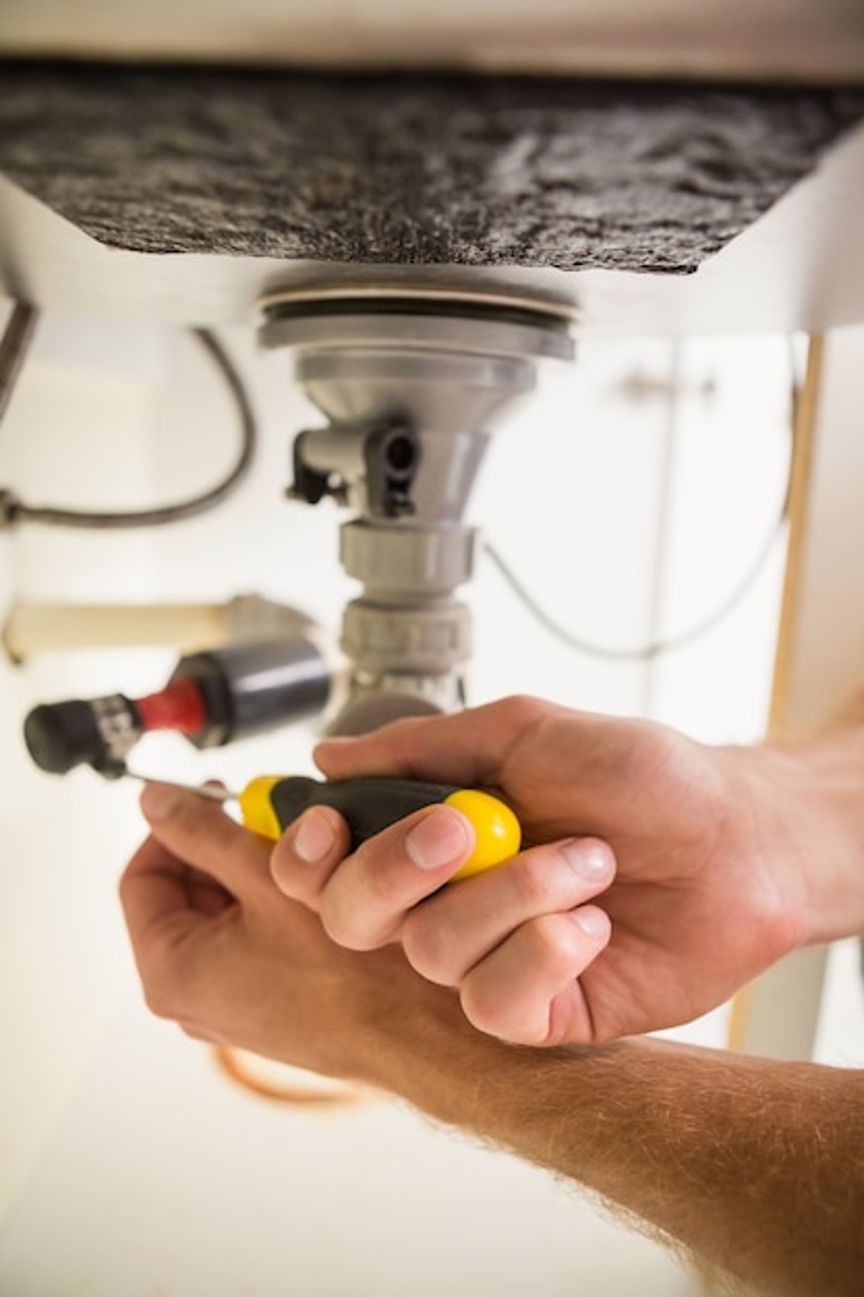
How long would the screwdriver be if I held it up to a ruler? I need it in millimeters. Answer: Approx. 120 mm.
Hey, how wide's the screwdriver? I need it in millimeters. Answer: Approx. 21 mm.
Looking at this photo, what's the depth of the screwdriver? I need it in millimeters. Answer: Approx. 393 mm.
